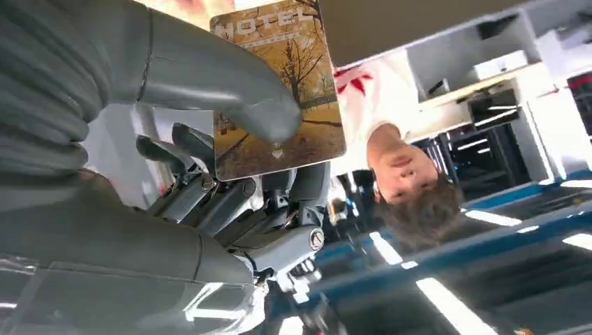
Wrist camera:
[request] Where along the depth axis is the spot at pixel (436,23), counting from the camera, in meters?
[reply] 0.256 meters.
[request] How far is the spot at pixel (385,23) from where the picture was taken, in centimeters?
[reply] 26.5 centimeters.
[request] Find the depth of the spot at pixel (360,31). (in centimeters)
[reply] 26.6 centimeters.
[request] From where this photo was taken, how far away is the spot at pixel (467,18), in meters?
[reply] 0.253 meters.
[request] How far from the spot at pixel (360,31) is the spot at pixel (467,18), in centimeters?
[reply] 8.9 centimeters.
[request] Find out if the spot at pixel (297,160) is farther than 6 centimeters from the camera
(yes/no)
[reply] Yes.
